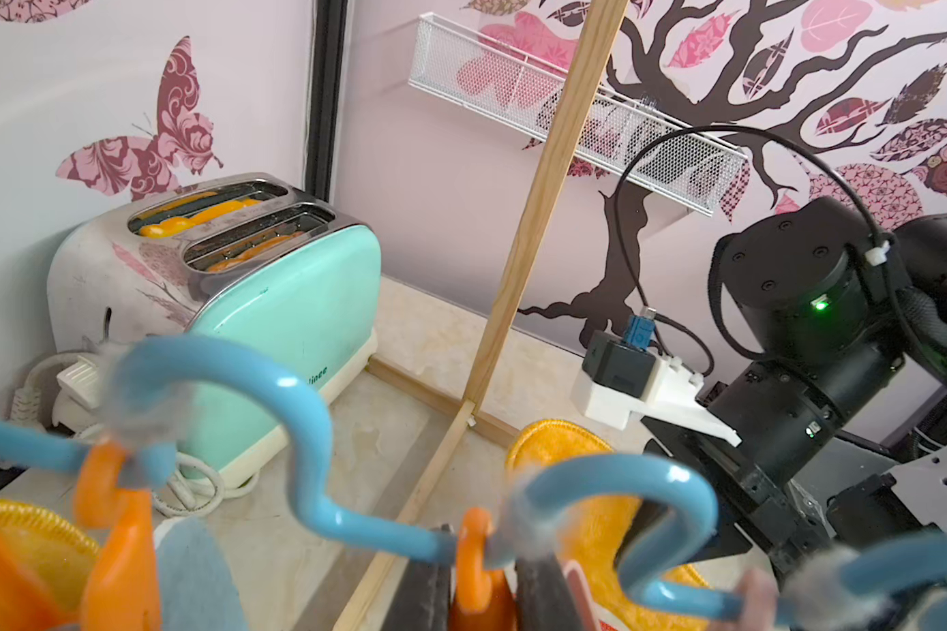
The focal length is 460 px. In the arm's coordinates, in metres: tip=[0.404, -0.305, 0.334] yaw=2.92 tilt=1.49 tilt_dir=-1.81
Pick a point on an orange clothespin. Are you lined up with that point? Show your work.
Orange clothespin: at (476, 612)
Where the gripper would land if it went straight down: (475, 554)
Error right in the picture ≈ -0.003 m
Error up in the picture ≈ -0.016 m
Picture right, in the arm's axes = (cos(yaw), sin(yaw)) = (cos(2.92), sin(2.92)) = (-0.976, 0.220)
Picture up, in the arm's axes = (-sin(yaw), cos(yaw)) = (-0.220, -0.976)
Move = error right · picture right + error up · picture up = -0.003 · (-0.976, 0.220) + (-0.016) · (-0.220, -0.976) = (0.006, 0.015) m
Target = tip + move = (0.404, -0.305) + (0.006, 0.015) = (0.410, -0.290) m
Length of the move = √(0.006² + 0.015²) = 0.016 m
Lined up (within 0.02 m)? 0.016 < 0.02, so yes
